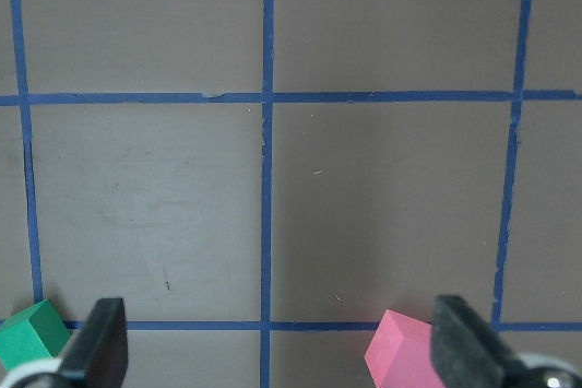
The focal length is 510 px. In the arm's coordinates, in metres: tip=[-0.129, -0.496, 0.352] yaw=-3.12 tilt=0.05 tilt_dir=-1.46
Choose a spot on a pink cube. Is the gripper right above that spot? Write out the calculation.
Pink cube: pixel (405, 360)
Spot straight below the gripper: (262, 165)
Gap right in the image ≈ 0.128 m
Gap up in the image ≈ -0.173 m
Image right, in the arm's axes = (cos(yaw), sin(yaw)) = (cos(-3.12), sin(-3.12)) = (-1.000, -0.022)
Image up, in the arm's axes = (-sin(yaw), cos(yaw)) = (0.022, -1.000)
Move = gap right × image right + gap up × image up = 0.128 × (-1.000, -0.022) + (-0.173) × (0.022, -1.000) = (-0.132, 0.170) m
New position = tip + move = (-0.129, -0.496) + (-0.132, 0.170) = (-0.261, -0.326) m
Length of the move = √((-0.132)² + 0.170²) = 0.215 m
Lined up (within 0.02 m)? 0.215 ≥ 0.02, so no
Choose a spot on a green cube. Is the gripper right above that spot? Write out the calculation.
Green cube: pixel (30, 332)
Spot straight below the gripper: (262, 165)
Gap right in the image ≈ -0.222 m
Gap up in the image ≈ -0.149 m
Image right, in the arm's axes = (cos(yaw), sin(yaw)) = (cos(-3.12), sin(-3.12)) = (-1.000, -0.022)
Image up, in the arm's axes = (-sin(yaw), cos(yaw)) = (0.022, -1.000)
Move = gap right × image right + gap up × image up = -0.222 × (-1.000, -0.022) + (-0.149) × (0.022, -1.000) = (0.219, 0.154) m
New position = tip + move = (-0.129, -0.496) + (0.219, 0.154) = (0.090, -0.342) m
Length of the move = √(0.219² + 0.154²) = 0.268 m
Lined up (within 0.02 m)? 0.268 ≥ 0.02, so no
